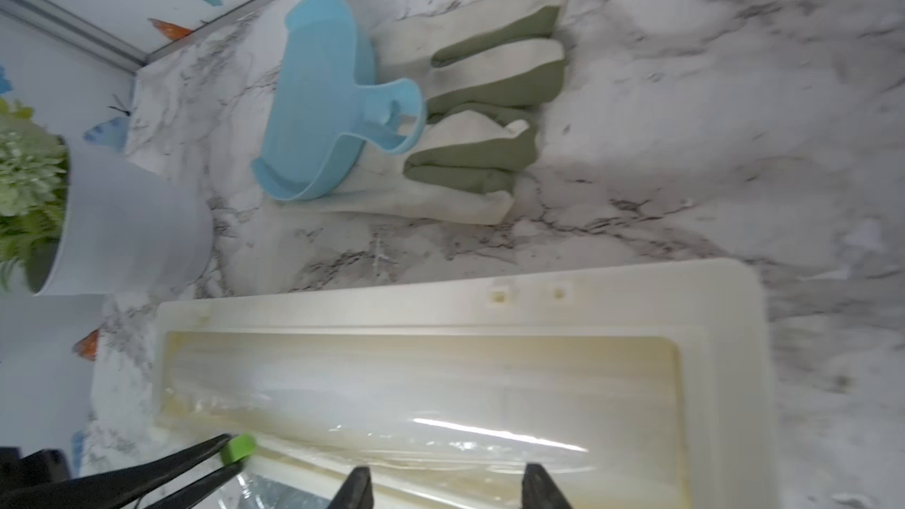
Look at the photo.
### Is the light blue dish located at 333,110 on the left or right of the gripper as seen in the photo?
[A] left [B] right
[A]

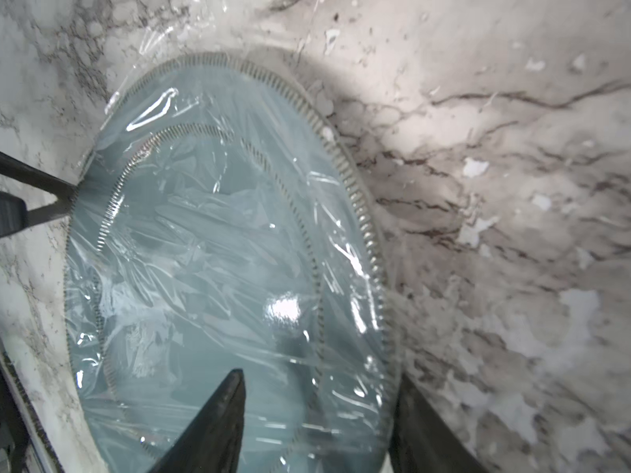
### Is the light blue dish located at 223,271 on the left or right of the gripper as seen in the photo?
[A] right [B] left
[B]

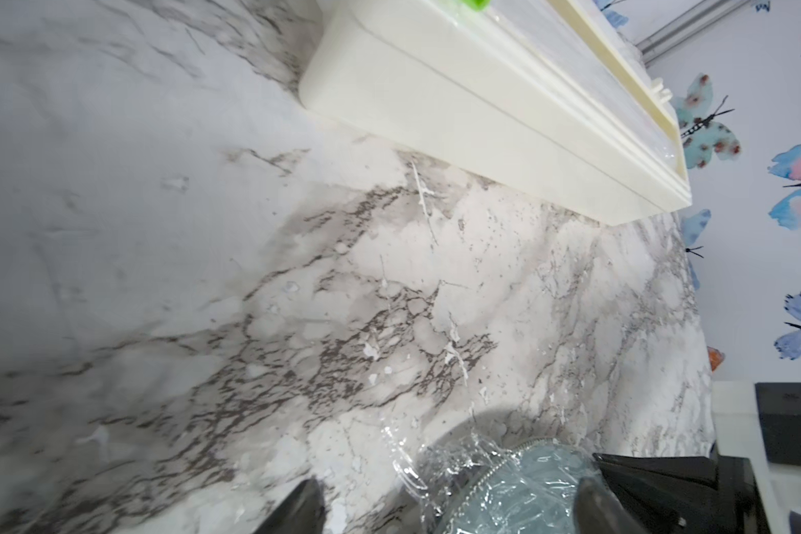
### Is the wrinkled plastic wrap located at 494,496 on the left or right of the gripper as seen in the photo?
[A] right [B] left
[A]

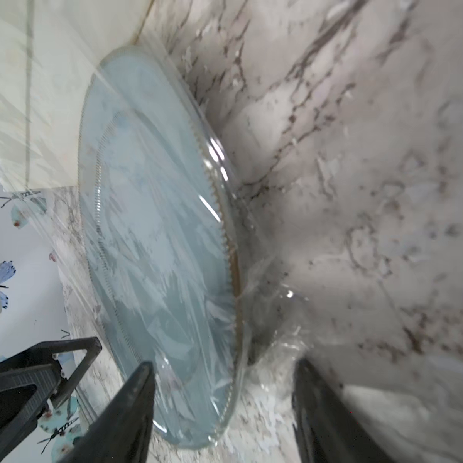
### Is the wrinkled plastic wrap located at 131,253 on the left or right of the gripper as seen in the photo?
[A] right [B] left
[B]

